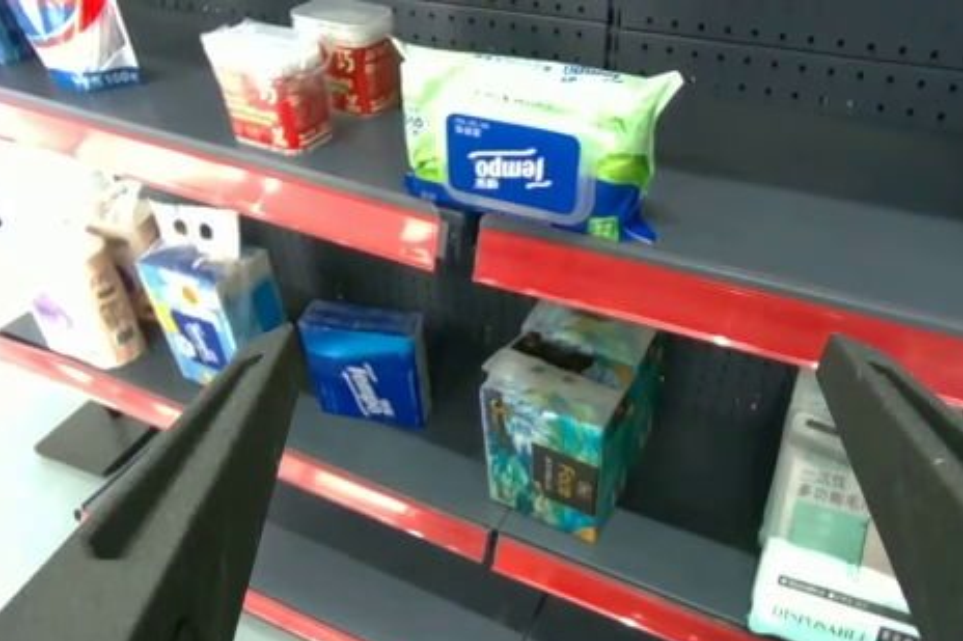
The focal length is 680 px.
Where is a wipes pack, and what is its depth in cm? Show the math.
Position in the image: (526, 127)
Edge pixels: (408, 130), (651, 157)
Span in the image = √((651 - 408)² + (157 - 130)²) = 244 px
True span ≈ 16.9 cm
Distance = focal length · true span / span in the image = 680 · 16.9 / 244 = 47.1 cm
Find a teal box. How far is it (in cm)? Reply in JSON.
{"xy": [212, 293], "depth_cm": 82.7}
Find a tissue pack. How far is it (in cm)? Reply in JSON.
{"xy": [360, 339], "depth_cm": 80.5}
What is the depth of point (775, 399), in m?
0.863
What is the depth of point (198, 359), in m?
0.948
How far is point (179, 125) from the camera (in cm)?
61.8
